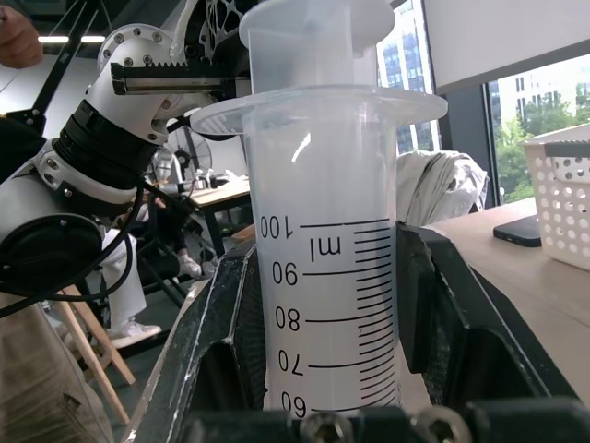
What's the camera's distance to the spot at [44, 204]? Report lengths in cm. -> approximately 23.3 cm
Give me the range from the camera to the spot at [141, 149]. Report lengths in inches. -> approximately 9.7 in
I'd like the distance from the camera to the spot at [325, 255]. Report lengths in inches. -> approximately 3.0 in
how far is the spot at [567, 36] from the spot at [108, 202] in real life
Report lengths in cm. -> approximately 80.3 cm
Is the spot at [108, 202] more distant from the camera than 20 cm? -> yes
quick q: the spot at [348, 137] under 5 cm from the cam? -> no
